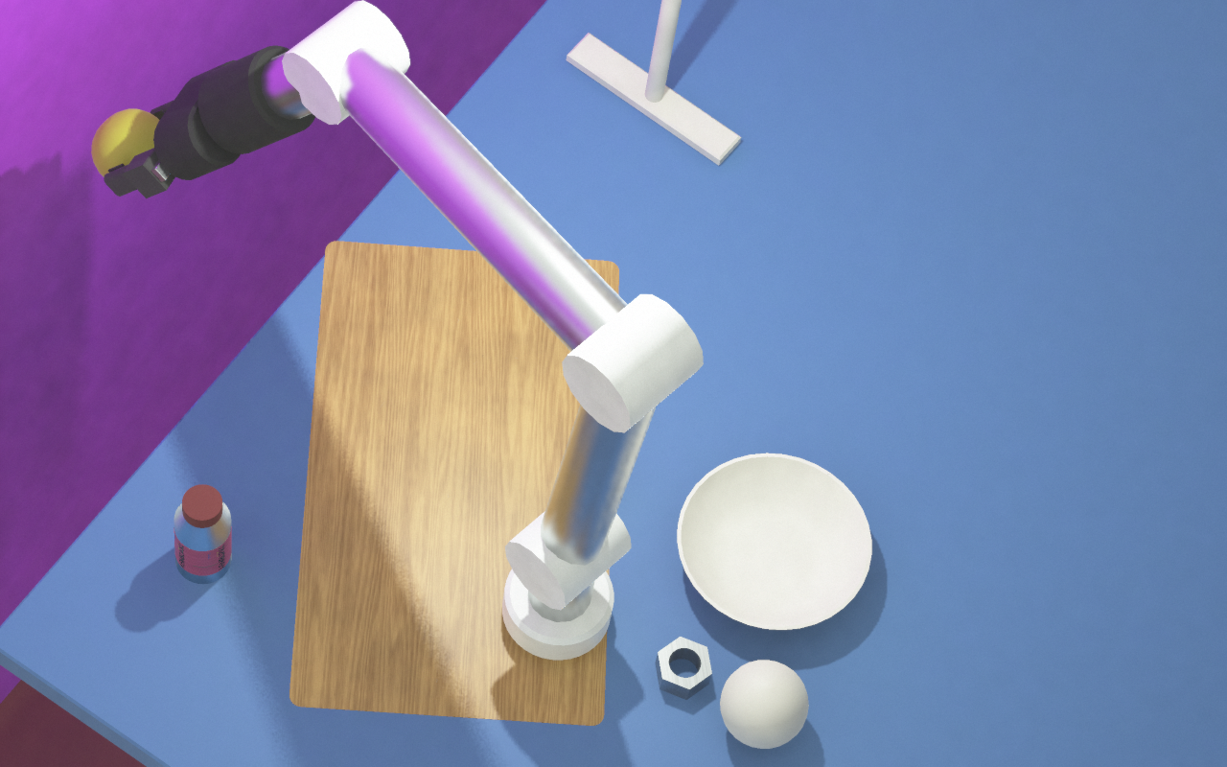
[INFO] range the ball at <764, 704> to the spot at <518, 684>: 0.2 m.
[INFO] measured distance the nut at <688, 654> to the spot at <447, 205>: 0.4 m.
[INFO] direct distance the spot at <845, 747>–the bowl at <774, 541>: 0.2 m.
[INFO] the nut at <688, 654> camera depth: 2.7 m.
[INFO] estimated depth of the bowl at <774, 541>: 2.8 m.
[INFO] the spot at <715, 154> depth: 2.9 m.
